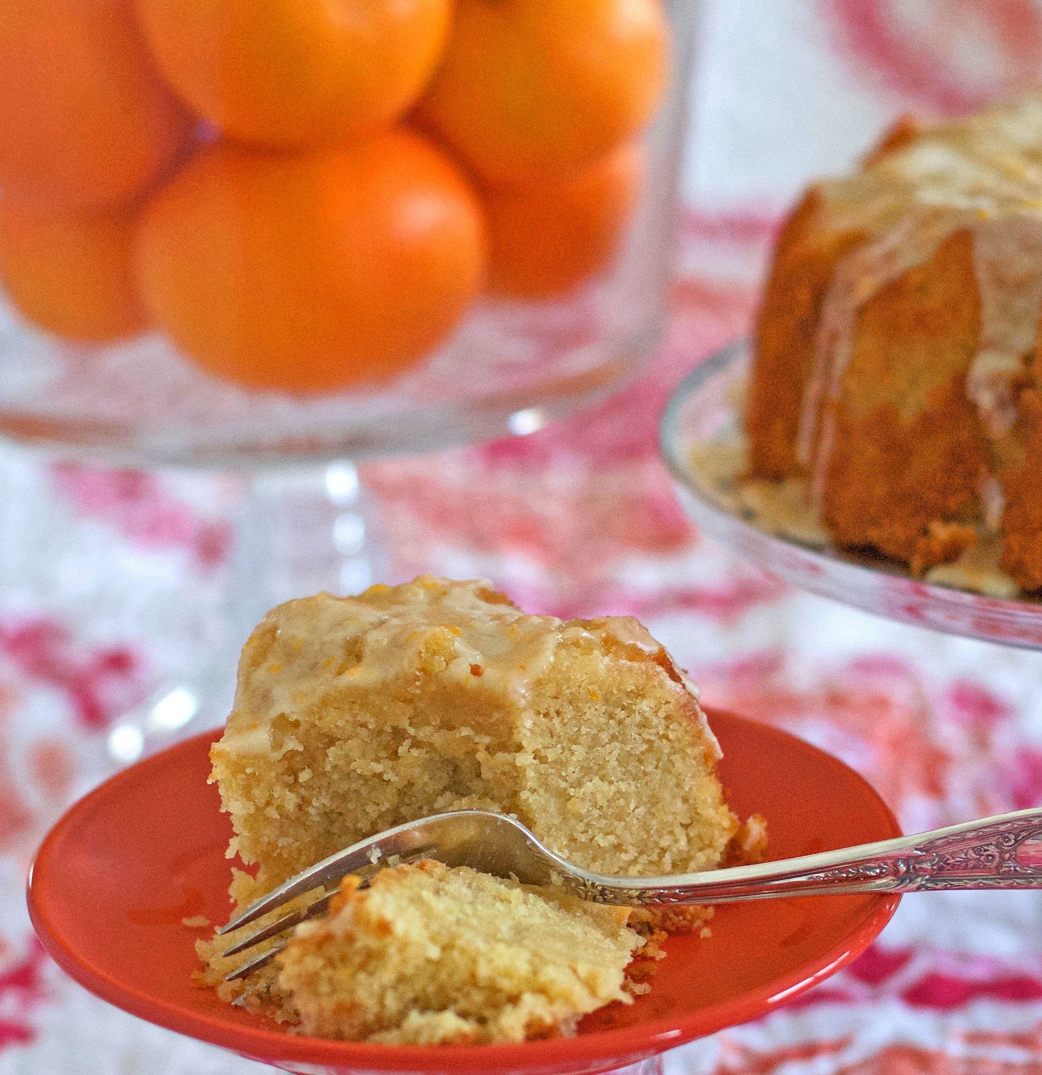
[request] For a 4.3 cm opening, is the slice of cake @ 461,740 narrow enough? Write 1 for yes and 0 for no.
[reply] 0
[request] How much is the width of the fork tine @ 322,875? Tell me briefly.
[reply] Around 0.4 cm across.
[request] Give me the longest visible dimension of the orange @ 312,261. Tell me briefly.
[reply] Best guess, 7.8 cm.
